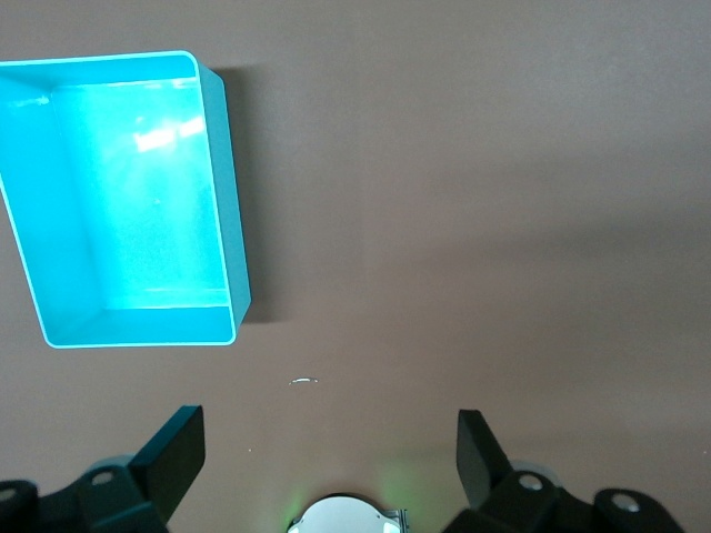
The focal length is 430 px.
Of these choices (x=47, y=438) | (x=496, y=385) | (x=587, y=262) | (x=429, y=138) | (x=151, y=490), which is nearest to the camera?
(x=151, y=490)

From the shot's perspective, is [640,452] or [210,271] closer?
[210,271]

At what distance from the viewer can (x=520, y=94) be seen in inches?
20.16

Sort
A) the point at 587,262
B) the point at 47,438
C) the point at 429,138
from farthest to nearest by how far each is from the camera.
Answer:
the point at 47,438 > the point at 587,262 > the point at 429,138

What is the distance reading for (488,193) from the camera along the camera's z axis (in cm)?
54.7

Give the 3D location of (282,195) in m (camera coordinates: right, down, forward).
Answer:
(-0.099, -0.098, 0.559)

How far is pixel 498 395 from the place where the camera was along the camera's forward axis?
2.075 ft

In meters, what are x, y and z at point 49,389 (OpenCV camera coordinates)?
(-0.480, 0.183, 0.662)

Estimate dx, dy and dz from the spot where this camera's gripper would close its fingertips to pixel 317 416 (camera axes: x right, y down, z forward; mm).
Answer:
(-54, 160, 492)

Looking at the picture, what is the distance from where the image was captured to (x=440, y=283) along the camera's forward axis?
0.585 m

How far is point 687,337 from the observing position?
59.4cm

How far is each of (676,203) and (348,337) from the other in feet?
1.511

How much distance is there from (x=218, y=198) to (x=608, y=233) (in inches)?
19.18

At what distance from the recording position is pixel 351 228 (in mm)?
568

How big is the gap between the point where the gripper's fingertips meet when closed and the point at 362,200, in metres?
0.422

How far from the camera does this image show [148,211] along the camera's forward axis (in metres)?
0.575

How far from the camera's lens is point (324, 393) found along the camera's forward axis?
0.643 m

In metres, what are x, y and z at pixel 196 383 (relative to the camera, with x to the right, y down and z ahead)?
(-0.246, 0.170, 0.648)

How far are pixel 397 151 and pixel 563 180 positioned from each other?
0.213 meters

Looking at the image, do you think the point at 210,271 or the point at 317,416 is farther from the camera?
the point at 317,416

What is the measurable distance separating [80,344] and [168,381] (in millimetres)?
155

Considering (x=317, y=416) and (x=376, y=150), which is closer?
(x=376, y=150)

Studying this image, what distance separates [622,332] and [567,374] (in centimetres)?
9.5

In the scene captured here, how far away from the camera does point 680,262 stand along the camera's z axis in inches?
22.19

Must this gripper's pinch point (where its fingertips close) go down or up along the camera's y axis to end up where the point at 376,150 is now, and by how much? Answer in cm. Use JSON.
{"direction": "up", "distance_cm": 21.3}

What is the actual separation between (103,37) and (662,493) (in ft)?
3.340

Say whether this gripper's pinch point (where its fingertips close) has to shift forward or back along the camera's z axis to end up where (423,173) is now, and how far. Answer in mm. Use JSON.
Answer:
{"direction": "forward", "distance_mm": 379}
